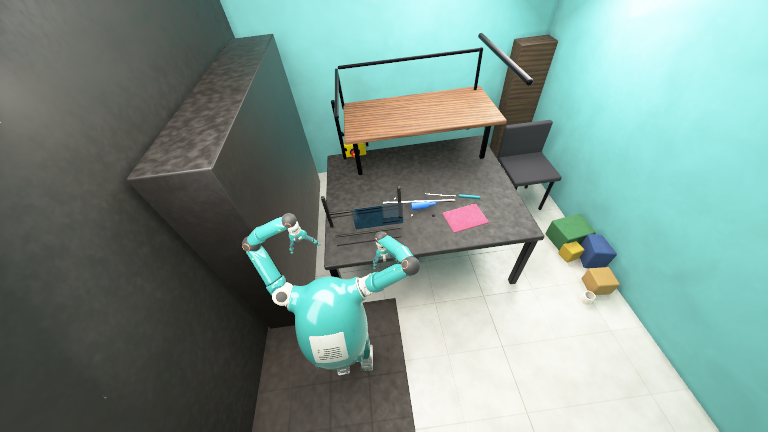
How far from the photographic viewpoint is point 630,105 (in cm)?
222.6

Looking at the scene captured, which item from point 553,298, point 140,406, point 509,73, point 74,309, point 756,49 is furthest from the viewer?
point 509,73

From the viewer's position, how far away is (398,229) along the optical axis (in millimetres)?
2304

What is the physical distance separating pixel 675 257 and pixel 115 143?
133.11 inches

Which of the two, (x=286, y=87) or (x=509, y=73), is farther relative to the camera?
(x=509, y=73)

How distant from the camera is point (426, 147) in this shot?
3.00 metres

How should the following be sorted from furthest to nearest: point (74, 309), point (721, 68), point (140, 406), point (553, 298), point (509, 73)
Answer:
point (509, 73), point (553, 298), point (721, 68), point (140, 406), point (74, 309)

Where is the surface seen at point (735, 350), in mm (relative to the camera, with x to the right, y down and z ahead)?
(2119, 811, 1755)

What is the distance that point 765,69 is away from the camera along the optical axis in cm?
146.0

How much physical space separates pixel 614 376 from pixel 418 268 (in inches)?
76.68

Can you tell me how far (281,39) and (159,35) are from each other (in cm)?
133.7

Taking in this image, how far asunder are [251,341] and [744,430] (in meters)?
3.28

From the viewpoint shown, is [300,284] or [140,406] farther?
[300,284]

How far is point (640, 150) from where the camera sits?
2.19 m

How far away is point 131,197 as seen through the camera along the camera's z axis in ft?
4.41

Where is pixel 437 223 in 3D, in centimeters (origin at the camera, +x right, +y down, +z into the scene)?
(42.5, 6.0, 231.4)

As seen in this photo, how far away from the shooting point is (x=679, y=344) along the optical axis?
2.10 m

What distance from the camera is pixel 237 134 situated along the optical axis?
1.58m

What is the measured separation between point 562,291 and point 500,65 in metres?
2.45

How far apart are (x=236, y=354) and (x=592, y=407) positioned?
2.53m

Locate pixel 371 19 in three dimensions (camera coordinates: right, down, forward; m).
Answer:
(-0.119, -1.872, 2.773)

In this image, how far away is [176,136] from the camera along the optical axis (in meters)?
1.49

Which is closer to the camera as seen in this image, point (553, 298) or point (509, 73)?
point (553, 298)
